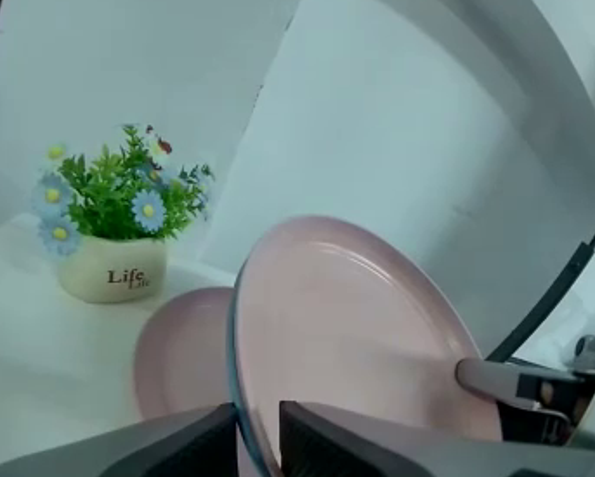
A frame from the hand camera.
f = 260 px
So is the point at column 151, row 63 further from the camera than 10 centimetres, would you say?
Yes

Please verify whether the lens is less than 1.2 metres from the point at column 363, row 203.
Yes

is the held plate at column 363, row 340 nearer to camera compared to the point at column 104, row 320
Yes

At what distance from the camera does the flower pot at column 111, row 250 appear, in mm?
209 millimetres

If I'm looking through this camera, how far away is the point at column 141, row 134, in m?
0.216 metres

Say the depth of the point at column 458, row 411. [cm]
17.8 centimetres

